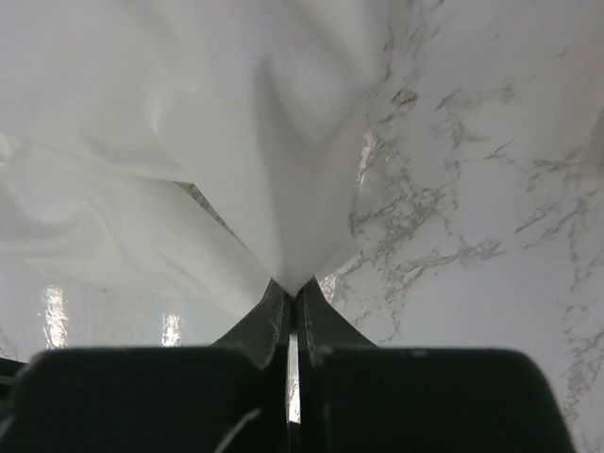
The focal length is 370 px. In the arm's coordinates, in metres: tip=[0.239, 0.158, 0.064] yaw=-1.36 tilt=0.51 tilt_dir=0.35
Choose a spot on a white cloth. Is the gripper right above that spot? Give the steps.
White cloth: at (233, 98)
Going straight down, the gripper lands at: (304, 222)
Error right in the image: about -0.030 m
Error up in the image: about 0.068 m
Image right, in the arm's axes = (cos(yaw), sin(yaw)) = (cos(-1.36), sin(-1.36)) = (0.209, -0.978)
Image up, in the arm's axes = (-sin(yaw), cos(yaw)) = (0.978, 0.209)
Move = error right * image right + error up * image up = -0.030 * (0.209, -0.978) + 0.068 * (0.978, 0.209) = (0.060, 0.044) m
Goal = tip + move = (0.239, 0.158) + (0.060, 0.044) = (0.299, 0.202) m
Distance to move = sqrt(0.060^2 + 0.044^2) = 0.074 m
Lined up (within 0.02 m)? 0.074 >= 0.02, so no
